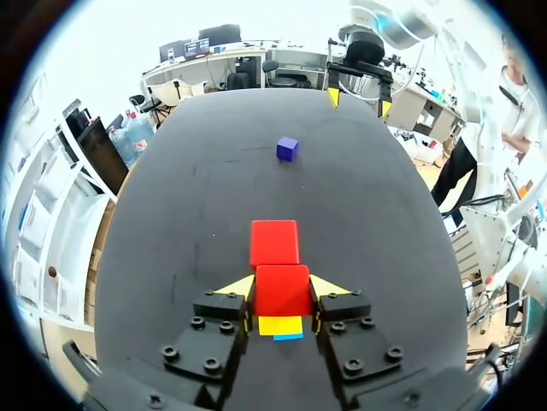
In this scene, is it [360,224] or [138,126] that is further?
[138,126]

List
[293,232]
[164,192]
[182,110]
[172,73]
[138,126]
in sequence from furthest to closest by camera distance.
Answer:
[172,73] > [138,126] > [182,110] > [164,192] > [293,232]

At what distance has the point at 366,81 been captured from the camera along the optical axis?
1747 millimetres

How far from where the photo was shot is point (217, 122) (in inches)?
15.86

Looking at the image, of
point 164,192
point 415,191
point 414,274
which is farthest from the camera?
point 415,191

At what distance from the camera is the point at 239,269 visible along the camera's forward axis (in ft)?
0.710

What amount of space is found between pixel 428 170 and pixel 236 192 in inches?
89.31

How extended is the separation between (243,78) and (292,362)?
2329mm

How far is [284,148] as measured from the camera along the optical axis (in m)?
0.306

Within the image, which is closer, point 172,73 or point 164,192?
point 164,192

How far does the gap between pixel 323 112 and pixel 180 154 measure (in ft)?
1.275

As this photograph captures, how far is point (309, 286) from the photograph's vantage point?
95 millimetres

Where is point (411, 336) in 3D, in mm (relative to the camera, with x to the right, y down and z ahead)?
(188, 183, 159)

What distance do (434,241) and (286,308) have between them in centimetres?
32.6

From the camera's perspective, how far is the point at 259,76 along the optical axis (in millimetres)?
1794

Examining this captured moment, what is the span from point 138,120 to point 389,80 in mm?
2038

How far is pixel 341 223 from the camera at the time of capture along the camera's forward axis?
260 millimetres

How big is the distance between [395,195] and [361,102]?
0.447 m

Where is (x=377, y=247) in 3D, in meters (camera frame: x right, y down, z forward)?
(0.143, 0.056, 0.240)

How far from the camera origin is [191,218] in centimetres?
25.2

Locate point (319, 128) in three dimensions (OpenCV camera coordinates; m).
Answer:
(0.091, -0.198, 0.400)

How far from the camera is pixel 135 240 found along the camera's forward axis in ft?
0.729

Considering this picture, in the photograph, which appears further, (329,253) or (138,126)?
(138,126)
